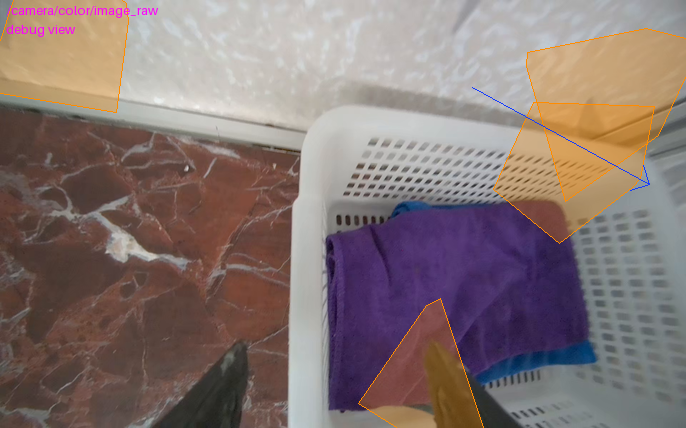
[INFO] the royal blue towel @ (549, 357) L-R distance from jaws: right: 0.224 m
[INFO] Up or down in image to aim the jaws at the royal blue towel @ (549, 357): down
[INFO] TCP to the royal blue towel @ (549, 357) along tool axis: 0.095 m
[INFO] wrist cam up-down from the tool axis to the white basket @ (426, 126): up: 0.063 m
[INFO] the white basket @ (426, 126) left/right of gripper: right
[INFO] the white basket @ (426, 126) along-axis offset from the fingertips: 0.120 m
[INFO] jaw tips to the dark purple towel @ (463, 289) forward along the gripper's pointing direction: 0.117 m
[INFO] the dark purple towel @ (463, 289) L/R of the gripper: right
